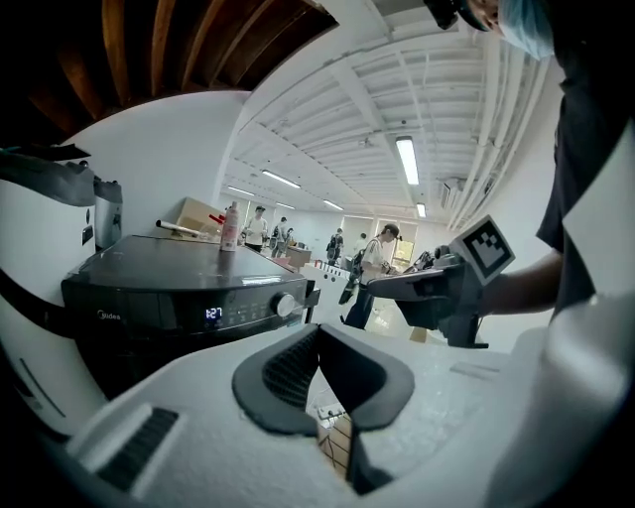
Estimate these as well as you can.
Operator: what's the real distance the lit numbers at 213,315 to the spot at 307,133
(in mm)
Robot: 2797mm
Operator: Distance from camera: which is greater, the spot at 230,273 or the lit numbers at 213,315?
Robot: the spot at 230,273
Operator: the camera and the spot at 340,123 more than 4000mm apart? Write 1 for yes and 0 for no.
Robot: 0
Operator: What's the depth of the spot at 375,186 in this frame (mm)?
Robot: 3614mm
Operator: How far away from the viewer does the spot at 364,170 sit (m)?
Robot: 2.981m
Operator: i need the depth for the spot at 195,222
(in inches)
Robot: 45.8in
